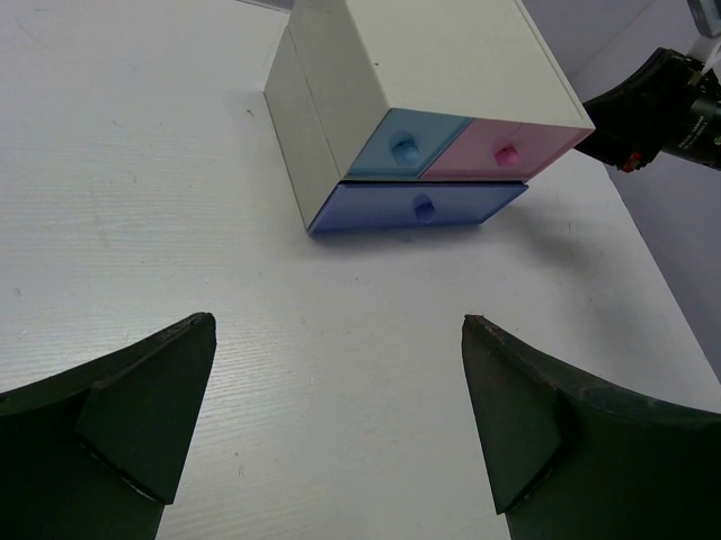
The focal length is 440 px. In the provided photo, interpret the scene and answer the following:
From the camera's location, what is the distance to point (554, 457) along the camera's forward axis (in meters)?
0.079

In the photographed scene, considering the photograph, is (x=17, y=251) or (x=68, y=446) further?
(x=17, y=251)

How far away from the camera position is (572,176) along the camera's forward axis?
663 mm

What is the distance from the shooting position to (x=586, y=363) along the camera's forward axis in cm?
49.8

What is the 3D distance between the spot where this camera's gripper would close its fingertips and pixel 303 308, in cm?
23.0

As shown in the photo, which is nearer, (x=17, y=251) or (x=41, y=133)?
(x=17, y=251)

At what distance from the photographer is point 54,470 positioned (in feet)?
0.234

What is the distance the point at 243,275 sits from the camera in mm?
366

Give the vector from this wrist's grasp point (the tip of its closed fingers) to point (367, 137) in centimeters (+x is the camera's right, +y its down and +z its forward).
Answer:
(1.6, -11.3, 16.3)

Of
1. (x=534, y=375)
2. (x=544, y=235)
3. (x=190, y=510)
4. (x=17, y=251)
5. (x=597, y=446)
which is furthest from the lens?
(x=544, y=235)

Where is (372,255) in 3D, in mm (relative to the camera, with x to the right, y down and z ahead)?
(20, -18, 433)

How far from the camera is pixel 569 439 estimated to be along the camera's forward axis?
7.4 cm

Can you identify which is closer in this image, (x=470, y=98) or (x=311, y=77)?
(x=470, y=98)

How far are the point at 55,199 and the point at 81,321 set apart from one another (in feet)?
0.323

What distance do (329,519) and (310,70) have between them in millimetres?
356

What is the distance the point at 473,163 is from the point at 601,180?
0.427 m

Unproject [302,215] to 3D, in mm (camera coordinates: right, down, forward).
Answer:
(-46, -55, 414)

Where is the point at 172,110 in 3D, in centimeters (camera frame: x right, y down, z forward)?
(-16.5, -15.1, 40.5)

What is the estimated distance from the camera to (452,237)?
492 millimetres

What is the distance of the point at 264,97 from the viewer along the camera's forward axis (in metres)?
0.461

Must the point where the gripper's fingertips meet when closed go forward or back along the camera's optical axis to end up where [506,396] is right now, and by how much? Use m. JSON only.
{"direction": "back", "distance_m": 0.045}

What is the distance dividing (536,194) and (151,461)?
0.601m

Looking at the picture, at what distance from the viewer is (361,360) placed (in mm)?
379

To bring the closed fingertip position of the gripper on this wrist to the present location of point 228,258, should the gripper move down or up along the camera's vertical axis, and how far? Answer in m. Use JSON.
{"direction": "up", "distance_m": 0.030}

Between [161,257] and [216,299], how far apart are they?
54 millimetres

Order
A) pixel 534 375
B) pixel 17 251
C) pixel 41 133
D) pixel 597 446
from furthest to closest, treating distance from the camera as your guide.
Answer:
pixel 41 133 > pixel 17 251 > pixel 534 375 > pixel 597 446

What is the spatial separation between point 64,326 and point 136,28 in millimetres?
307
